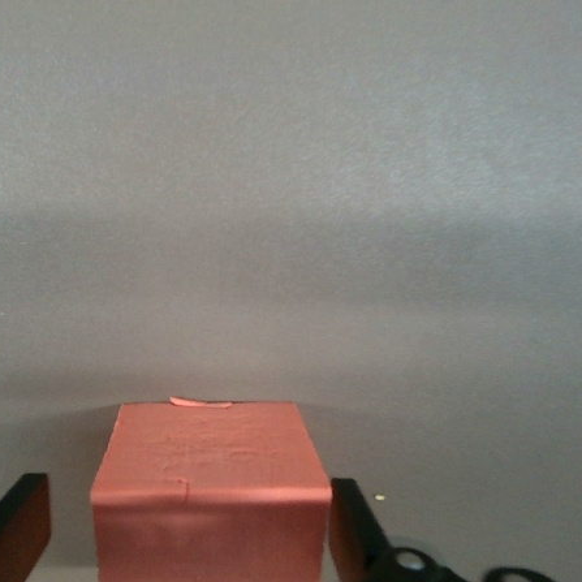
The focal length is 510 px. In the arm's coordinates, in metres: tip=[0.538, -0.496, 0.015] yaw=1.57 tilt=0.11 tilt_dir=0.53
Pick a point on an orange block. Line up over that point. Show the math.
Orange block: pixel (208, 469)
Going straight down, the gripper lands at: (189, 508)
Error right in the image ≈ 0.006 m
Error up in the image ≈ 0.027 m
Image right, in the arm's axes = (cos(yaw), sin(yaw)) = (cos(1.57), sin(1.57)) = (0.001, 1.000)
Image up, in the arm's axes = (-sin(yaw), cos(yaw)) = (-1.000, 0.001)
Move = error right × image right + error up × image up = 0.006 × (0.001, 1.000) + 0.027 × (-1.000, 0.001) = (-0.027, 0.006) m
Target = tip + move = (0.538, -0.496) + (-0.027, 0.006) = (0.511, -0.490) m
Distance to move = √((-0.027)² + 0.006²) = 0.028 m
Already lined up (within 0.02 m)? 0.028 ≥ 0.02, so no
